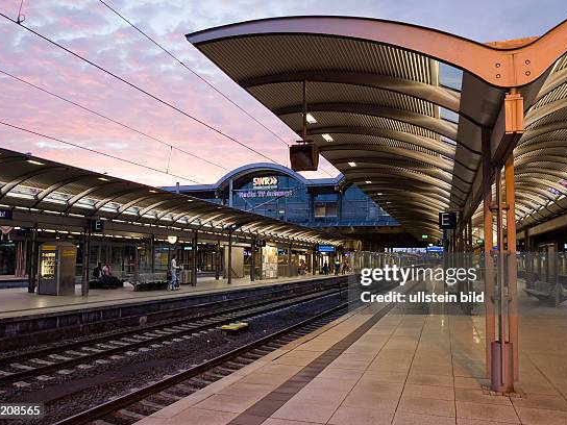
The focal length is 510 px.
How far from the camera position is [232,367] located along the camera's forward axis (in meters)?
9.15

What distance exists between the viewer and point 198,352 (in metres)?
10.9

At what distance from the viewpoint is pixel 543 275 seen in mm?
17360

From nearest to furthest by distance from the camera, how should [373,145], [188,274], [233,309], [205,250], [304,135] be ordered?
[304,135] → [373,145] → [233,309] → [188,274] → [205,250]

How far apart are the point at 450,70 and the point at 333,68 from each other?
1588mm

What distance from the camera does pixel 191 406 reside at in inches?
224

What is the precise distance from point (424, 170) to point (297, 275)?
32748 millimetres

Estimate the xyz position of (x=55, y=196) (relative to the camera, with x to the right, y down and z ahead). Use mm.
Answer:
(-7291, -518, 16543)

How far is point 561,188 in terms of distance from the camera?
16591 millimetres

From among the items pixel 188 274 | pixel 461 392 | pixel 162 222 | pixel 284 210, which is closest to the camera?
pixel 461 392

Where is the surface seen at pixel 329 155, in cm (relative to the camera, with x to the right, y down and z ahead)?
(110, -134, 1213)

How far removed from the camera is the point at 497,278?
623cm

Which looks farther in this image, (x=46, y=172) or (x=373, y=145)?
(x=46, y=172)

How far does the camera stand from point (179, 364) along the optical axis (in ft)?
31.6

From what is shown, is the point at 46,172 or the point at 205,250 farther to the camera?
the point at 205,250

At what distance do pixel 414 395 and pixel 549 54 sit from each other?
160 inches

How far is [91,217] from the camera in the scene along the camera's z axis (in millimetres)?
18444

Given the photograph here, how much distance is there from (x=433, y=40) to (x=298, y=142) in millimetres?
2905

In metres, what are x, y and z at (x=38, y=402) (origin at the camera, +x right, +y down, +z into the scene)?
(-3.32, 2.57, 6.99)

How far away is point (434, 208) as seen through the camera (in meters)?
21.8

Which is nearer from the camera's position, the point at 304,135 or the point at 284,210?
the point at 304,135

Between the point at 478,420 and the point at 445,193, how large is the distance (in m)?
12.6

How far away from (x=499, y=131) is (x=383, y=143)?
5.37 m
